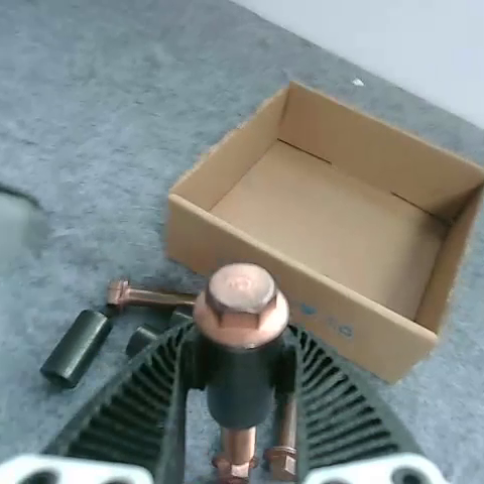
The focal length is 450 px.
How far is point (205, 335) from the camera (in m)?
0.10
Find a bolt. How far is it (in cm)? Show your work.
Pixel: (121, 294)
Edge pixels: (107, 294), (193, 294)
Apparent size = 193 - 107 = 86 px
Physical size ≈ 4.5 cm
Distance = focal length · physical size / apparent size = 450 · 4.5 / 86 = 23.5 cm
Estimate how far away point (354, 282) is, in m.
0.29
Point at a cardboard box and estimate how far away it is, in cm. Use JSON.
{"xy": [356, 212], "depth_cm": 33.1}
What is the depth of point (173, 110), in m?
0.37
